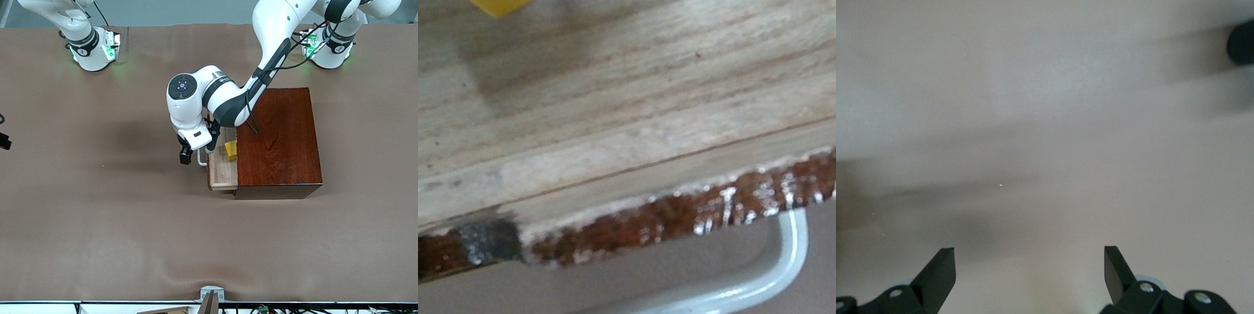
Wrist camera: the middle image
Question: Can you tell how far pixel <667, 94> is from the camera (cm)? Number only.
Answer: 18.6

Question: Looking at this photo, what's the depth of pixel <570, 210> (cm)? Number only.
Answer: 10.1

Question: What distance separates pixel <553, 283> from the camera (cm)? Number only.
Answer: 27.5

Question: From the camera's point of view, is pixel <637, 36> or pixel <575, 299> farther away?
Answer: pixel <575, 299>

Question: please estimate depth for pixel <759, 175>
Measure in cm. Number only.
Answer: 10.0

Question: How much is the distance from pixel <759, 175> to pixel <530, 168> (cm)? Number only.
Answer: 5.4

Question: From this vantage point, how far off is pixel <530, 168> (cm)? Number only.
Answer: 11.9

